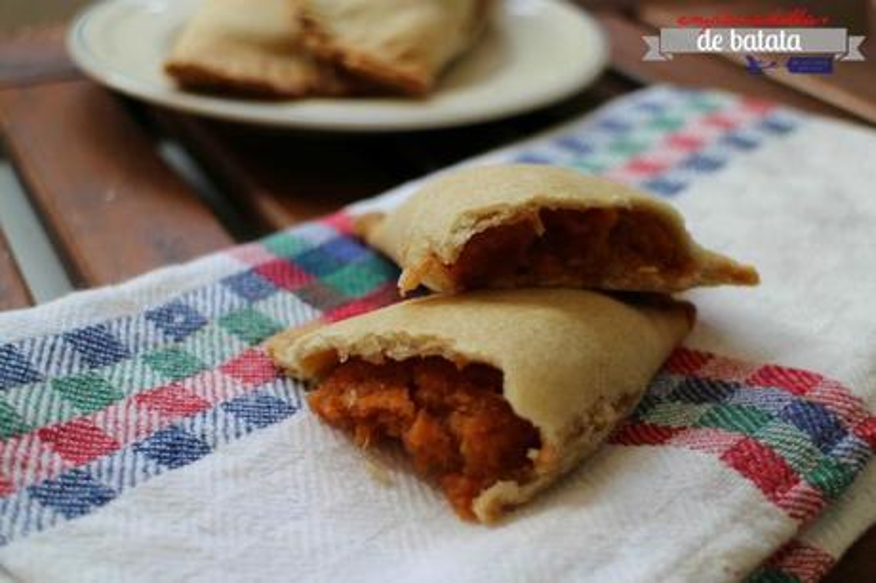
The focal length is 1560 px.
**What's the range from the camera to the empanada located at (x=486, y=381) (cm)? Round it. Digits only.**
38

